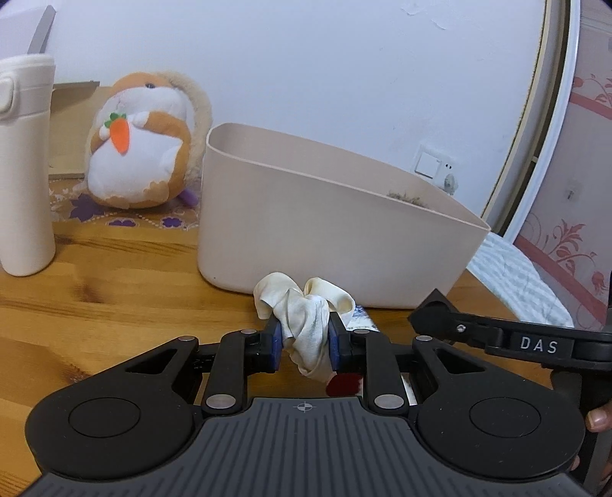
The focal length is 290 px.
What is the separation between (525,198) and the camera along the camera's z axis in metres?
0.68

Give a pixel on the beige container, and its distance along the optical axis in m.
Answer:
(325,249), 0.219 m

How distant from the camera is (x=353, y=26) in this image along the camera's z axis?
1.311ft

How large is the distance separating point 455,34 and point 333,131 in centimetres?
40.8

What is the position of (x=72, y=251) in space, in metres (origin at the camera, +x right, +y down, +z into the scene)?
(-0.228, 0.000, 0.210)

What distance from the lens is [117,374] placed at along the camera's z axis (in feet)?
0.20

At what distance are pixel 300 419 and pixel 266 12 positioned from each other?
1.717 feet

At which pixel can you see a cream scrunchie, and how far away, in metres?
(304, 310), 0.124 metres

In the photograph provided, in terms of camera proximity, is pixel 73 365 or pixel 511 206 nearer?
pixel 73 365

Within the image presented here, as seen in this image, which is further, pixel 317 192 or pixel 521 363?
pixel 521 363

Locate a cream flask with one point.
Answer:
(25, 168)

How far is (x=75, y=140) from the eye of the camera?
310 mm

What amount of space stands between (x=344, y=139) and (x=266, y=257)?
397 millimetres

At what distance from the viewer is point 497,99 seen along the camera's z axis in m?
0.59

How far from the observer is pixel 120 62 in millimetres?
308

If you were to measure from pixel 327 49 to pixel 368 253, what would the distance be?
0.41 metres

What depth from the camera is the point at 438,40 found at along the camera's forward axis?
1.482ft

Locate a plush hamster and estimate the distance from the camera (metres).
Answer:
(145,142), 0.253 metres

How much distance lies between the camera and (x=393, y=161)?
0.59 meters

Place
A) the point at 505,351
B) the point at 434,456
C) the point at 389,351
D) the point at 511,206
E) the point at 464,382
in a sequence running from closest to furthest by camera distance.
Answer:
the point at 434,456 < the point at 464,382 < the point at 389,351 < the point at 505,351 < the point at 511,206

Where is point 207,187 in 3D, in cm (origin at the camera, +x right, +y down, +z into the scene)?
(-7.0, -4.6, 19.3)
